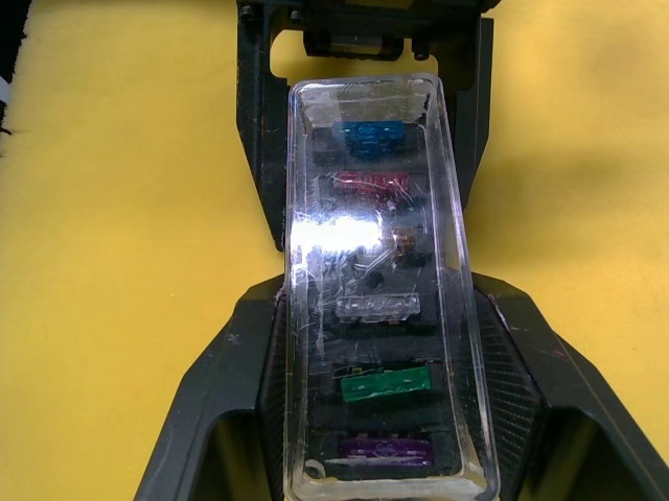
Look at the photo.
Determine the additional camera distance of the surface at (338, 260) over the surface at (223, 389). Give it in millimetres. About 32 millimeters.
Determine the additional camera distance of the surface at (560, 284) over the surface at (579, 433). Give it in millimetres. About 58 millimeters.
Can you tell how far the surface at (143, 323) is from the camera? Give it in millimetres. About 112 millimeters.
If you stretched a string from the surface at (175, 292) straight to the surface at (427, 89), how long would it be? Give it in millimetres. About 87 millimeters.
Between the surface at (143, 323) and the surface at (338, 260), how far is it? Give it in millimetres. About 60 millimeters.
